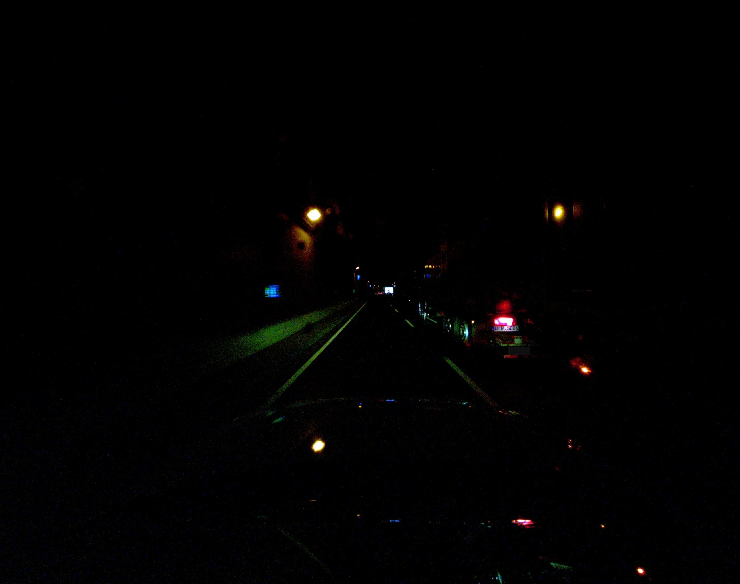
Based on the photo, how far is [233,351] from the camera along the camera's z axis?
520cm

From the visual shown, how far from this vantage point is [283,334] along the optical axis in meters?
7.97

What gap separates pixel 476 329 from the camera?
6507 mm

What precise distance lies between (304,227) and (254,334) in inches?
209

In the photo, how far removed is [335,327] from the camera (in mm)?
12017

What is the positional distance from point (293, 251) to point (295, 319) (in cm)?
221

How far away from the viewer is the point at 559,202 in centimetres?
324

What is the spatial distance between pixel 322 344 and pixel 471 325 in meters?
4.29

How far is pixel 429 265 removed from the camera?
11.1 m

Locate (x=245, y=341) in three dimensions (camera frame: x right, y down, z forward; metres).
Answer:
(-2.64, 1.03, 5.66)

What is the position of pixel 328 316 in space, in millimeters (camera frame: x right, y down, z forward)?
(-2558, 1405, 15084)

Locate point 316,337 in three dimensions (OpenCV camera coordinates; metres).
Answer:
(-1.86, 1.49, 8.80)

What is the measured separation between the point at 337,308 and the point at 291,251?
1030cm

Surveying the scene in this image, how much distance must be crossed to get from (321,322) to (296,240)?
14.5ft

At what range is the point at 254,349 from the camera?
19.9 feet

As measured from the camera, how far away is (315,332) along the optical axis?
9.63 m

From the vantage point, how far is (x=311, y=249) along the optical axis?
11.3m

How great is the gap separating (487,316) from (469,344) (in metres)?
1.39
